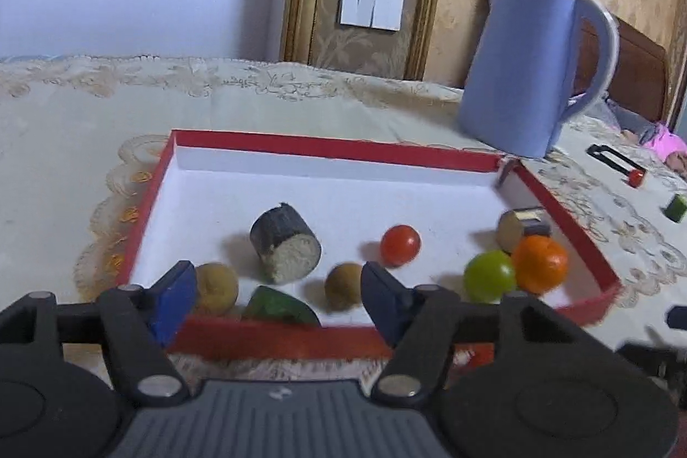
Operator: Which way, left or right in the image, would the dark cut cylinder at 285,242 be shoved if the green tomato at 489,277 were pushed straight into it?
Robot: Left
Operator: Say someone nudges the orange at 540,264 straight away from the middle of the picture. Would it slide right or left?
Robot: Right
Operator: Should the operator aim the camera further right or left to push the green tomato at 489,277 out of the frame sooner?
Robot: Left
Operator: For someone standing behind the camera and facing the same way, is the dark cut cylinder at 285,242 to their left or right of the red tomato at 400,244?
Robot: Left
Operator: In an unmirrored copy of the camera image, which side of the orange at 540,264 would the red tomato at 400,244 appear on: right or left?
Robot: Left
